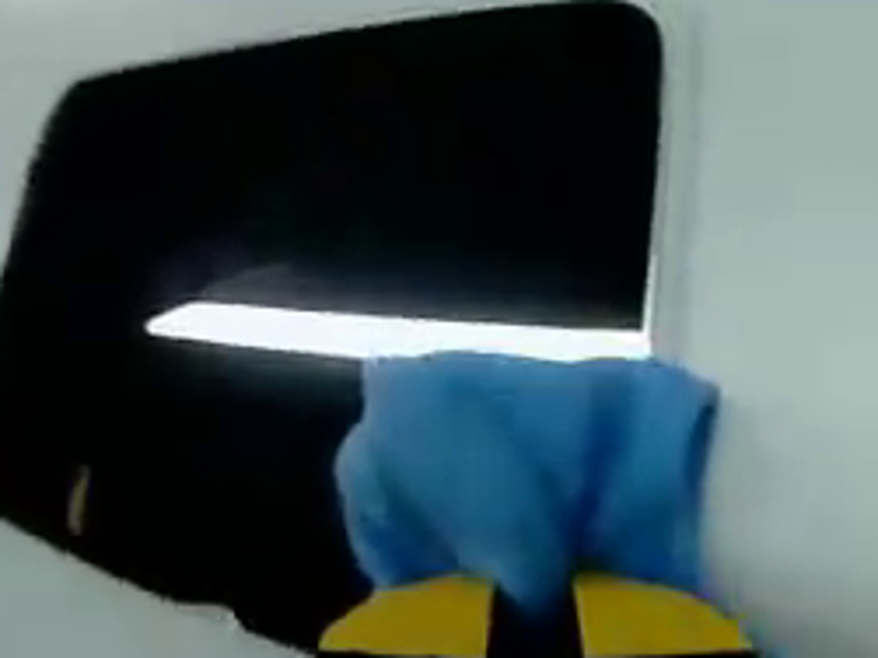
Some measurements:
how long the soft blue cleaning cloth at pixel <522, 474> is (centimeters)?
6.1 centimeters
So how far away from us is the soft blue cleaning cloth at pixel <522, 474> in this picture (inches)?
4.2 inches
